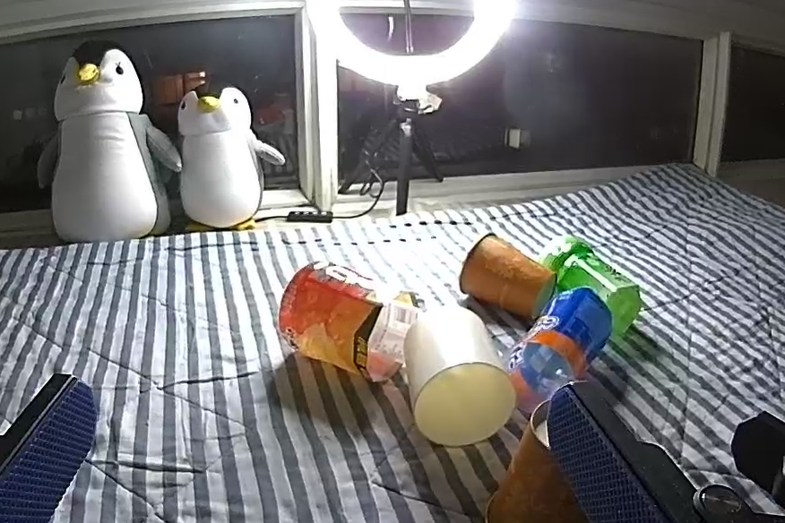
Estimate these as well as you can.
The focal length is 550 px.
| camera-nearest of the white cup and the green bottle | the white cup |
| the white cup width across | 2.7 inches |
| Distance (the white cup at pixel 461,391, the green bottle at pixel 576,267) | 9.5 inches |
